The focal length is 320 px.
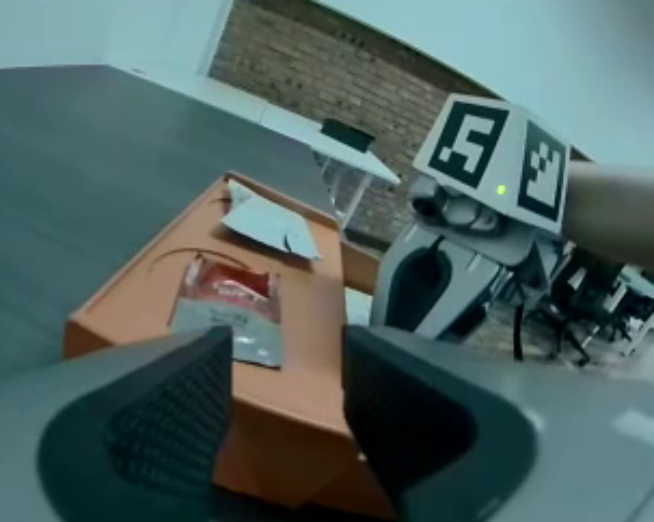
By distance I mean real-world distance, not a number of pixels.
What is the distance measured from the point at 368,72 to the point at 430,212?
5.961 ft

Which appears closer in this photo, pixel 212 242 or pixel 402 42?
pixel 212 242

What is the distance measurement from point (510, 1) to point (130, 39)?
205.5 cm

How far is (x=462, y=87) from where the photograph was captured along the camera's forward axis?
5.925 feet

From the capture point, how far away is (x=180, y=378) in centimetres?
7.3

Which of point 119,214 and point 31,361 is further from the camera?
point 119,214

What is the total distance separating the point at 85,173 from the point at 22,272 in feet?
0.62

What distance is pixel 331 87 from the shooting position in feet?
5.61

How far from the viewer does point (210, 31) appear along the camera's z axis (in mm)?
1288

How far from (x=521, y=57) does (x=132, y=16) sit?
211.2cm

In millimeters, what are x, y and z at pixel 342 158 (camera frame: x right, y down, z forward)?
(60, -370, 1155)

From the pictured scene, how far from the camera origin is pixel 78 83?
0.55 meters

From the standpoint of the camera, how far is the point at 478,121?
177mm

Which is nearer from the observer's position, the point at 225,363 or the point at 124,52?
the point at 225,363

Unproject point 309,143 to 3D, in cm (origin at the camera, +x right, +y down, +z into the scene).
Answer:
(-5.7, -41.3, 110.2)

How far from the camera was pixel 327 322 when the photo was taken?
0.22m

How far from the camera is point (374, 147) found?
195.9 cm

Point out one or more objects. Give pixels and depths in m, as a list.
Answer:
- box (165, 318): 0.152 m
